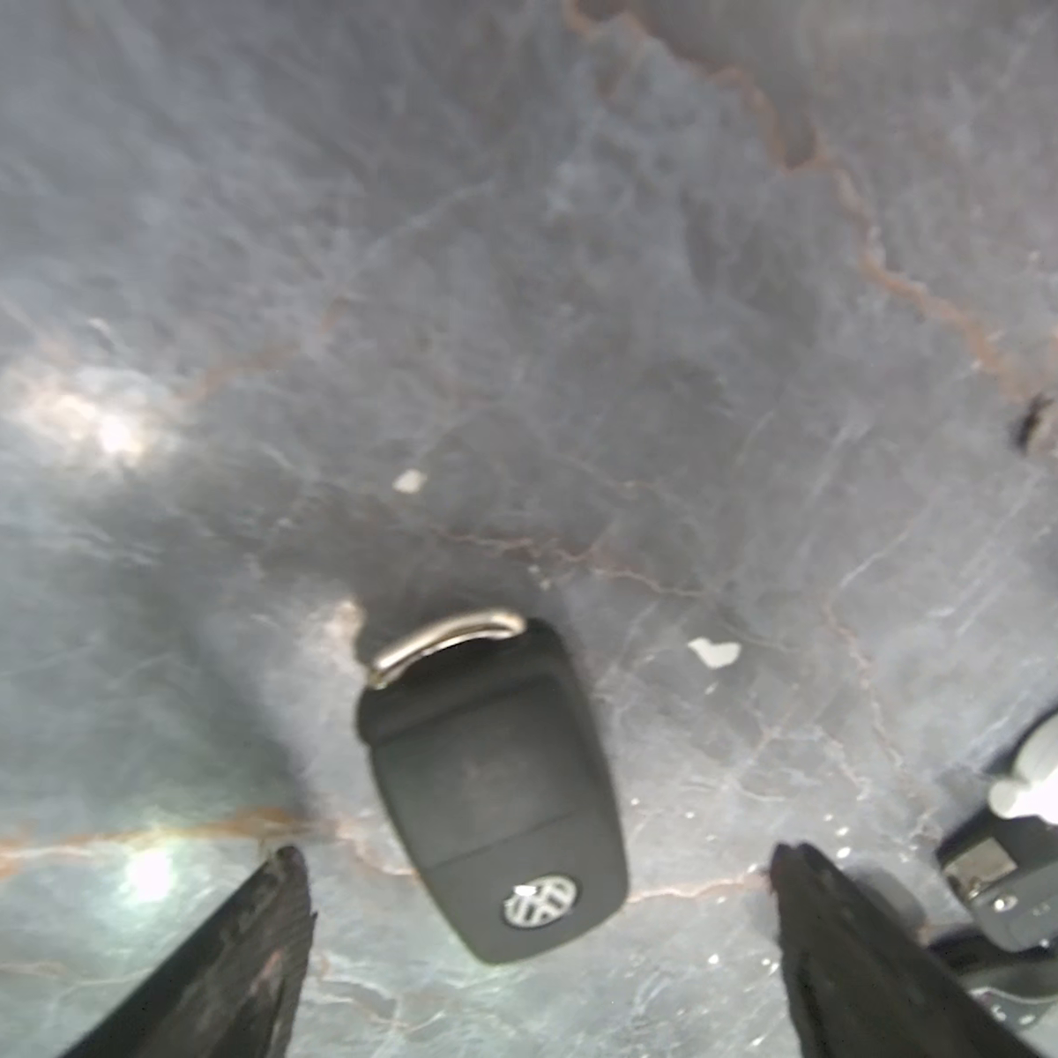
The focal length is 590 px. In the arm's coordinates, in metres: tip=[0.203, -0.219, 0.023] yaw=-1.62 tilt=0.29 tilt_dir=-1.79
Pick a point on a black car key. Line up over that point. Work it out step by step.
Black car key: pixel (490, 773)
Spot straight below the gripper: (539, 870)
Offset right in the image ≈ -0.007 m
Offset up in the image ≈ 0.022 m
Image right, in the arm's axes = (cos(yaw), sin(yaw)) = (cos(-1.62), sin(-1.62)) = (-0.049, -0.999)
Image up, in the arm's axes = (-sin(yaw), cos(yaw)) = (0.999, -0.049)
Move = offset right * image right + offset up * image up = -0.007 * (-0.049, -0.999) + 0.022 * (0.999, -0.049) = (0.022, 0.006) m
Target = tip + move = (0.203, -0.219) + (0.022, 0.006) = (0.225, -0.213) m
Distance to move = sqrt(0.022^2 + 0.006^2) = 0.023 m
Lined up before the move (within 0.02 m)? 0.023 >= 0.02, so no
